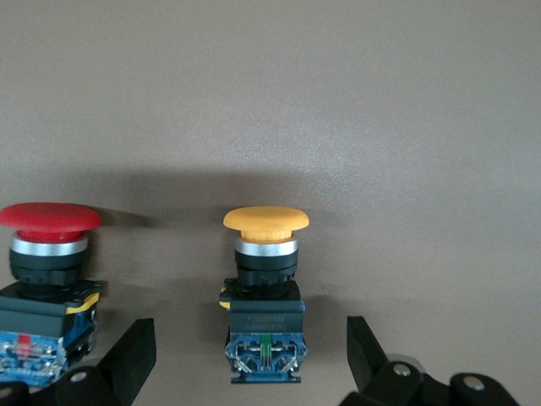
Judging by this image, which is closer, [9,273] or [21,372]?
[21,372]

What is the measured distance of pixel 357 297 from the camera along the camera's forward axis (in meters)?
0.178

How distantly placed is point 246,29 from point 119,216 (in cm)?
11.5

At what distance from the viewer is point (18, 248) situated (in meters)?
0.139

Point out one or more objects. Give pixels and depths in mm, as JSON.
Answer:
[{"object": "yellow cap", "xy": [266, 220], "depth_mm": 148}]

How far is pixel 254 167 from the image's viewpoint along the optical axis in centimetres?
17.0

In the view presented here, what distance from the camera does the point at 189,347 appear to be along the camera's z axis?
0.573 feet

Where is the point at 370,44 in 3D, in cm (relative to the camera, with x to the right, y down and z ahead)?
(5.1, -8.3, 16.8)

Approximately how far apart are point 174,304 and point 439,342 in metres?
0.148

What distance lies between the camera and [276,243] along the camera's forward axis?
5.84 inches

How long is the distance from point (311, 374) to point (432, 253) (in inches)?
3.70

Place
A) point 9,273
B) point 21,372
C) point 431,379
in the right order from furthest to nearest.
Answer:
point 9,273 → point 21,372 → point 431,379

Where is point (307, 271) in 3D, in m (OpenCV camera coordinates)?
(0.019, 0.036, 0.175)

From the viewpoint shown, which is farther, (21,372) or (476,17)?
(476,17)

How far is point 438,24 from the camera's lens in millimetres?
170

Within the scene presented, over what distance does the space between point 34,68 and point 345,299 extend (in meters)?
0.197

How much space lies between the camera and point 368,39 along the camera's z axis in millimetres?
168

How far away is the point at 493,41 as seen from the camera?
0.564 ft
